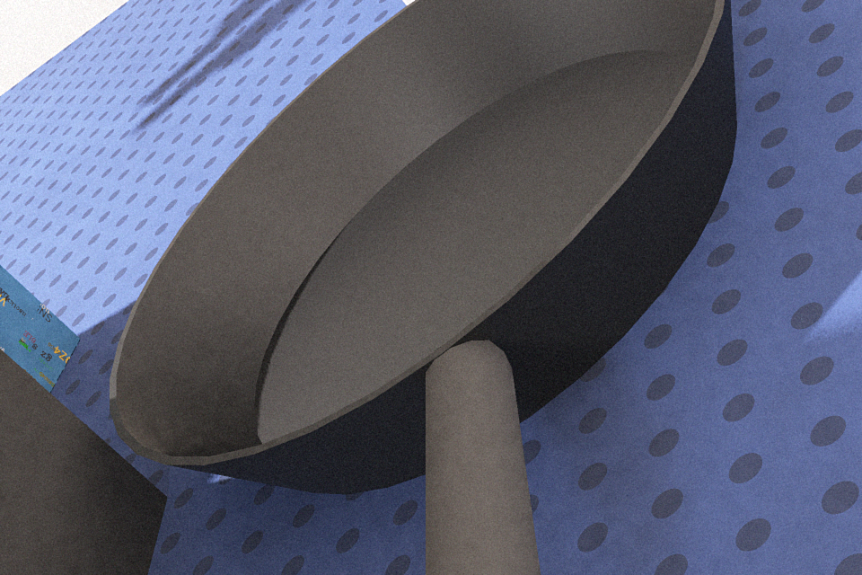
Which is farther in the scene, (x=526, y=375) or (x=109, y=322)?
(x=109, y=322)

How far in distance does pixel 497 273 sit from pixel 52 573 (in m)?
0.162

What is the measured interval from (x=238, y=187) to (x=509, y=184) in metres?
0.117

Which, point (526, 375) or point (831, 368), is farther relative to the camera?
point (526, 375)

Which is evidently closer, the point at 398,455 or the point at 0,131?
the point at 398,455

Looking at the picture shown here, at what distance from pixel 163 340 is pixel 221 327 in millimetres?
24

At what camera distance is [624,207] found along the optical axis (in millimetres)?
376

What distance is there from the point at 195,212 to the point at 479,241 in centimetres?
12.5

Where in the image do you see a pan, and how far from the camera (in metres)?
(428, 246), 0.514 metres

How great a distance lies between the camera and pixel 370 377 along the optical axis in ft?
1.557

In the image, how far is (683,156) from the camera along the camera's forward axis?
39.2 cm

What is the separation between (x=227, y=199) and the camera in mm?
567

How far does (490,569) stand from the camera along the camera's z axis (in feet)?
0.877

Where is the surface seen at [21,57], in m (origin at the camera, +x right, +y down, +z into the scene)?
(-0.325, -0.182, 1.202)

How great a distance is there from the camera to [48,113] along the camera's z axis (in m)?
1.061

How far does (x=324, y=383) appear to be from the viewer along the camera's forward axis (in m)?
0.492

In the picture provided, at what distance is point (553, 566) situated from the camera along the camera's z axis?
0.359m

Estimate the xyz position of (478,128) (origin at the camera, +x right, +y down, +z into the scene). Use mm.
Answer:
(17, -59, 557)
